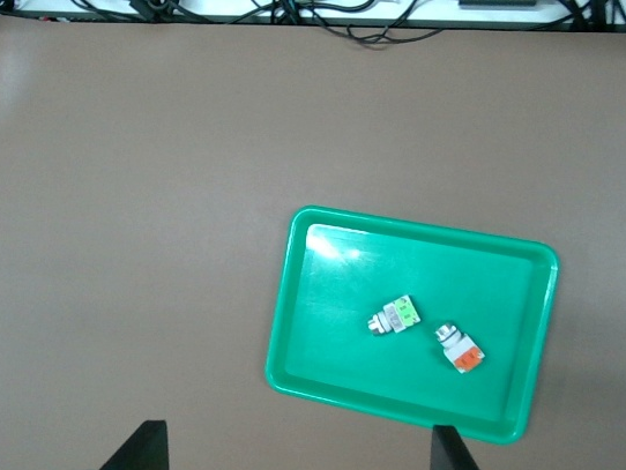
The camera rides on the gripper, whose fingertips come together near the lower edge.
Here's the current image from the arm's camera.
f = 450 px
What is the lateral distance, with direction, from the gripper tips to the green tray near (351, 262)?
Options: left 4.1 centimeters | right 4.1 centimeters
right 4.1 centimeters
Approach-axis distance from fingertips to the green tray, please.
Options: 44.2 centimeters | 147.9 centimeters | 24.2 centimeters | 80.9 centimeters
44.2 centimeters
